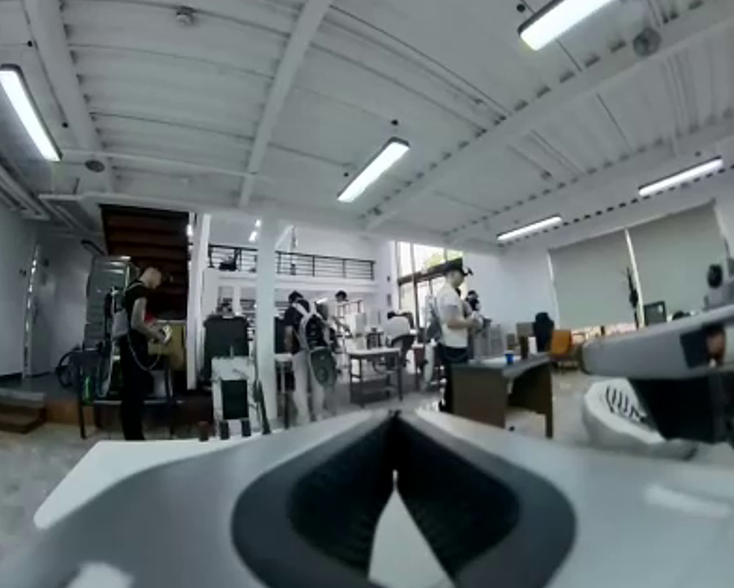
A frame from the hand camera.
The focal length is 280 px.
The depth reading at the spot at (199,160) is 2.51m.
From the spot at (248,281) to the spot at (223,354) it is 2.22m.
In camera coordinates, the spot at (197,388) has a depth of 3.07m.
